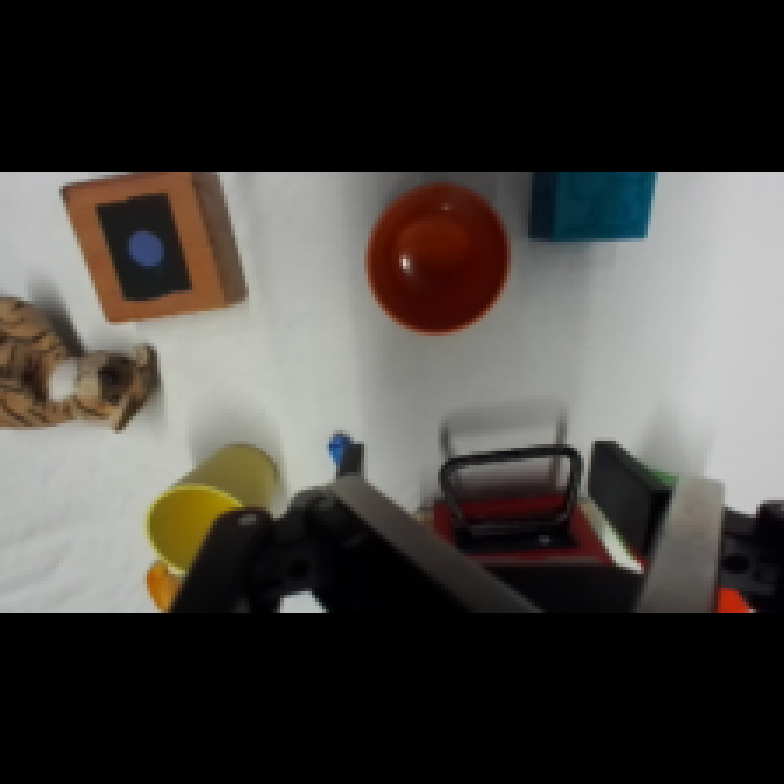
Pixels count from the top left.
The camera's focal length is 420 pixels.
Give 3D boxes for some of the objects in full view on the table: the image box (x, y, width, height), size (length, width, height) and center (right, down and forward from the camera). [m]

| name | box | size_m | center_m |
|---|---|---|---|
| orange bowl | [368, 186, 143, 150] | [0.077, 0.076, 0.069] | [0.027, -0.082, 0.266] |

